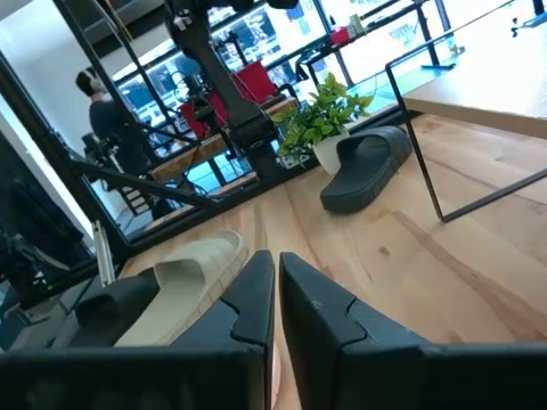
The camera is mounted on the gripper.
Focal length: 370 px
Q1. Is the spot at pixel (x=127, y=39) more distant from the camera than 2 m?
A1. Yes.

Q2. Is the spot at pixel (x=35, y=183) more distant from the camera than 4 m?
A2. No.

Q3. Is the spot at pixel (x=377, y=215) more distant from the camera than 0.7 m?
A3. No.

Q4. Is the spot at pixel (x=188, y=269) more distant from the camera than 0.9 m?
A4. No.

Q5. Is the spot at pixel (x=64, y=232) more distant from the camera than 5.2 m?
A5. No.

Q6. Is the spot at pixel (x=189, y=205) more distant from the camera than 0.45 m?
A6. Yes.

